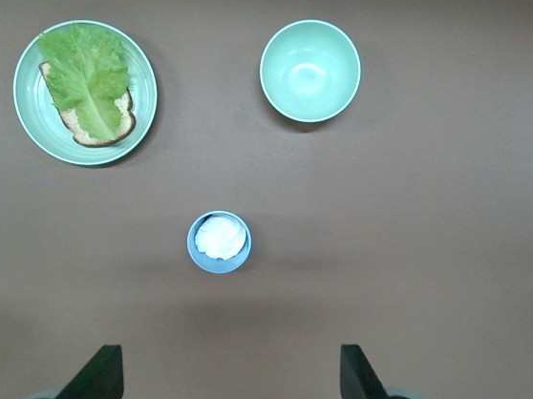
Operator: Is the gap between the fingertips and the tissue-holding blue cup near (213, 265) smaller than 10 inches?
Robot: No.
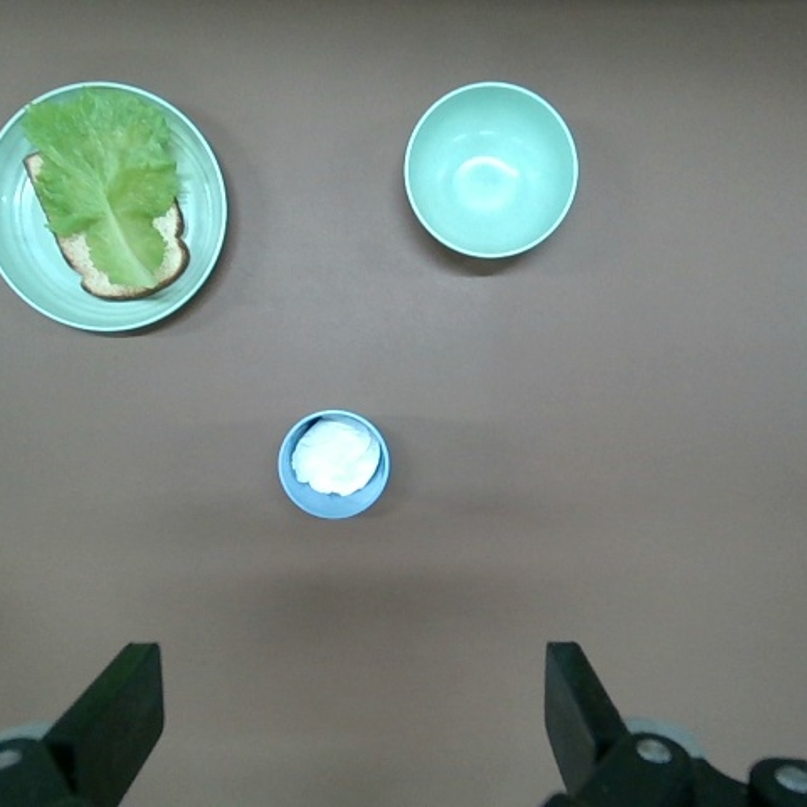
Operator: Is the gap between the fingertips and the tissue-holding blue cup near (327, 505) smaller than 8.7 inches?
Robot: No.
